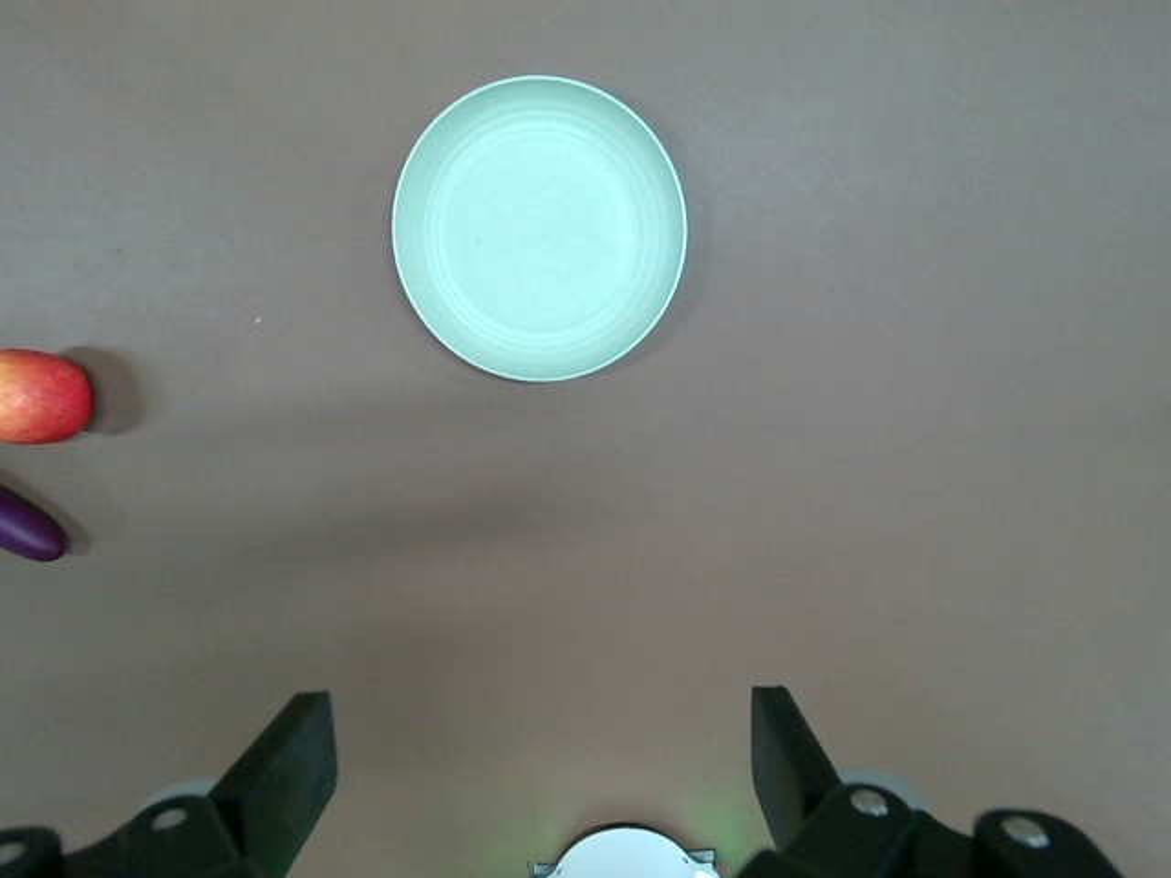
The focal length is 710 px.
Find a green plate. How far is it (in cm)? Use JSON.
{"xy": [538, 224], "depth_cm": 55.6}
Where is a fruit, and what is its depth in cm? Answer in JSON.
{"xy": [46, 394], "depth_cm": 53.1}
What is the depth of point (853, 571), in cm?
62.9
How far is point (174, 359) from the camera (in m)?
0.58
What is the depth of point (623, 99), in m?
0.54
